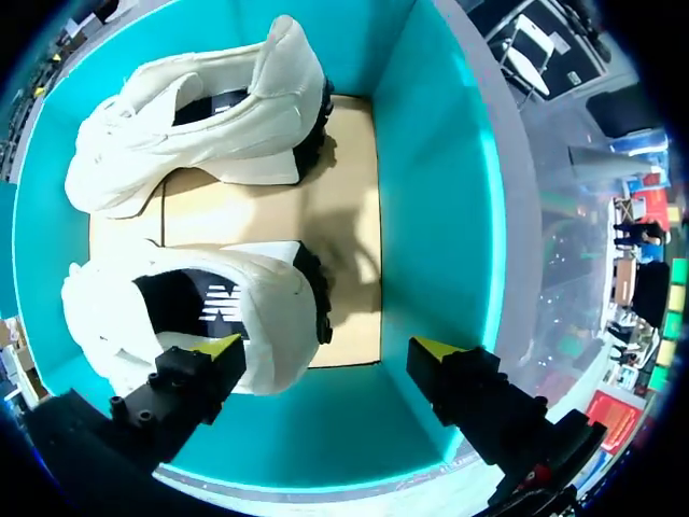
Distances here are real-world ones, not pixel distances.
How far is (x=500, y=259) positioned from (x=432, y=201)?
0.174 feet

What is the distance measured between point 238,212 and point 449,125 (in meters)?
0.173

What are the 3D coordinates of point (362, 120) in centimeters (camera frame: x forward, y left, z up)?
(19.4, -2.5, 13.5)

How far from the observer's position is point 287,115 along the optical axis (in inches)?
4.24

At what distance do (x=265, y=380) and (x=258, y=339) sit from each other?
0.021 m

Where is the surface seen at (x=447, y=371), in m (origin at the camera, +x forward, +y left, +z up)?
(0.066, -0.039, -0.039)

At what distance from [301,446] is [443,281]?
0.125 meters

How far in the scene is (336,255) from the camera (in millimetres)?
198

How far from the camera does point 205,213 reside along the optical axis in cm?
18.1

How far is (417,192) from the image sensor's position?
130 mm

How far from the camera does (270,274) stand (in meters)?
0.105

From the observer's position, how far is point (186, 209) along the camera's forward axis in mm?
178

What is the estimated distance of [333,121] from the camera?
19.1 centimetres

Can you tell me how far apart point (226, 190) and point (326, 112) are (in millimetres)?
112

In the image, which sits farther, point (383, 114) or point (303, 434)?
point (383, 114)

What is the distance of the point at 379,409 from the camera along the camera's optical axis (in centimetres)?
13.5

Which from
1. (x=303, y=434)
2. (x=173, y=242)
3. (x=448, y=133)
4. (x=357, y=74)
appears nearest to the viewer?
(x=448, y=133)

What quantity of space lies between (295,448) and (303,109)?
0.645ft

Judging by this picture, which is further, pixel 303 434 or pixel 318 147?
pixel 318 147

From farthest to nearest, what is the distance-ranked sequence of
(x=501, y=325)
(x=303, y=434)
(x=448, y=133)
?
(x=501, y=325), (x=303, y=434), (x=448, y=133)

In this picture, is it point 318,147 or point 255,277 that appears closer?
point 255,277

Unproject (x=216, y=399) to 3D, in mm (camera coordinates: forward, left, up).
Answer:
(64, 44, -52)

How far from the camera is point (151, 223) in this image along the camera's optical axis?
0.565 feet
